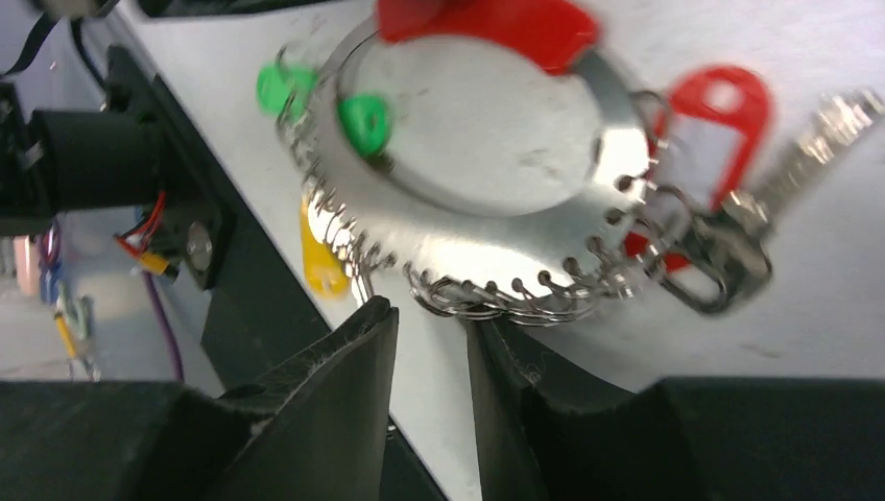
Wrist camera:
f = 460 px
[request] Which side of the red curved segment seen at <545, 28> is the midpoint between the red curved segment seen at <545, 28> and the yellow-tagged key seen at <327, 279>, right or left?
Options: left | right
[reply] left
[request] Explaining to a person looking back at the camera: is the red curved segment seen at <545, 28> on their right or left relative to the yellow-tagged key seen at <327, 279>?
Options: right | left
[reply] left
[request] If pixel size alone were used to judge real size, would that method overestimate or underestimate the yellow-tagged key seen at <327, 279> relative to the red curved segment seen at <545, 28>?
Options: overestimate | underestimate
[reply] underestimate
